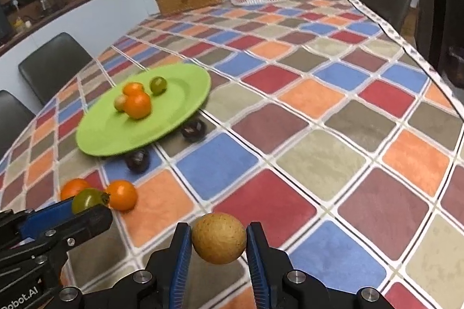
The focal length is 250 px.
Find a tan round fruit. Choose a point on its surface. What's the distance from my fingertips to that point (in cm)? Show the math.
Where the fingertips would meet: at (220, 230), depth ≈ 12.9 cm
Tan round fruit: at (218, 234), depth ≈ 10.8 cm
Ahead = object depth - fingertip depth = 10.8 - 12.9 = -2.1 cm
Right of the fingertips ≈ -0.1 cm
Down from the fingertips ≈ -0.4 cm
Distance = √(ahead² + right² + down²) = √((-2.1)² + (-0.1)² + (-0.4)²) = 2.1 cm
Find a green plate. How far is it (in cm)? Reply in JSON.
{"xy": [105, 132], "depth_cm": 33.8}
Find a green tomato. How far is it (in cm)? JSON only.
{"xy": [89, 198], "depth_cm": 15.1}
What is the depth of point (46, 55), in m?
0.902
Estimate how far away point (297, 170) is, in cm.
21.8
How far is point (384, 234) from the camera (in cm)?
15.5
